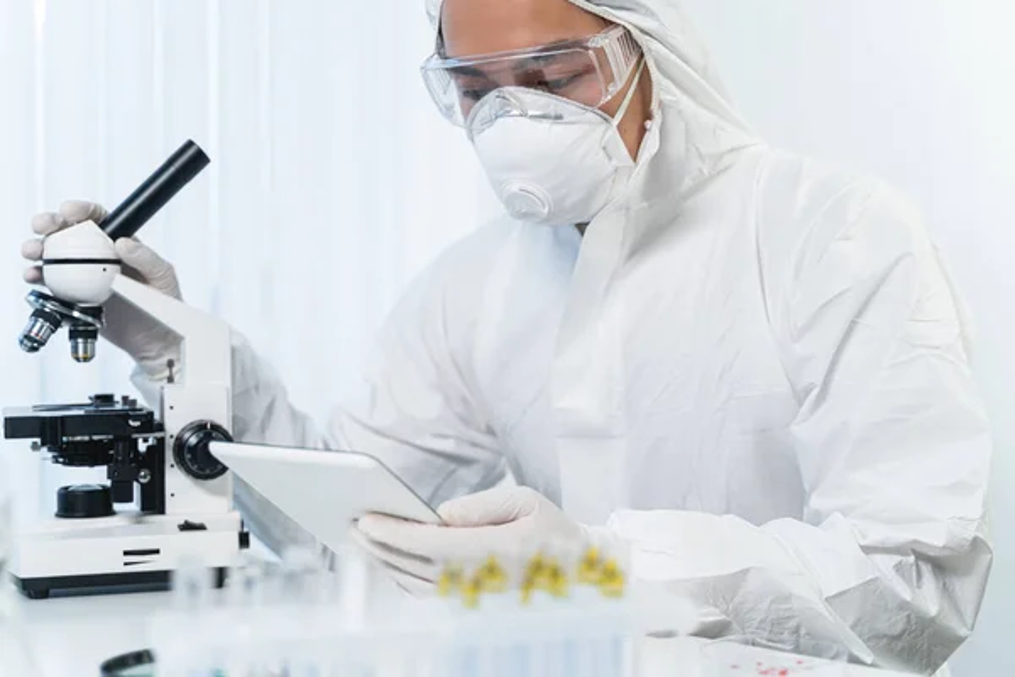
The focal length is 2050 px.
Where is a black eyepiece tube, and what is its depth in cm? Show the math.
Position in the image: (156, 192)
Edges: (107, 234), (200, 149)
Span in pixels = √((200 − 107)² + (234 − 149)²) = 126 px
True span ≈ 9.7 cm
Distance from the camera = focal length × true span / span in pixels = 2050 × 9.7 / 126 = 157.8 cm
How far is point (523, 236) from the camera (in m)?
1.69
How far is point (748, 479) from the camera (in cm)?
153.6
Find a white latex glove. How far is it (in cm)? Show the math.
Position in the image: (474, 535)
Edges: (362, 545), (613, 535)
Span in pixels = √((613 − 362)² + (545 − 535)²) = 251 px
True span ≈ 15.4 cm
Distance from the camera = focal length × true span / span in pixels = 2050 × 15.4 / 251 = 125.8 cm
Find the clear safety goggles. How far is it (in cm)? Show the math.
Position in the image: (535, 71)
Edges: (427, 88), (638, 58)
Span in pixels = √((638 − 427)² + (88 − 58)²) = 213 px
True span ≈ 15.7 cm
Distance from the camera = focal length × true span / span in pixels = 2050 × 15.7 / 213 = 151.1 cm
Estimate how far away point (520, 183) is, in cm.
151.5
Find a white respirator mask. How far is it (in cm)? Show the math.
Position in the image: (552, 154)
Edges: (466, 126), (628, 180)
Span in pixels = √((628 − 466)² + (180 − 126)²) = 171 px
True span ≈ 12.6 cm
Distance from the camera = focal length × true span / span in pixels = 2050 × 12.6 / 171 = 151.1 cm
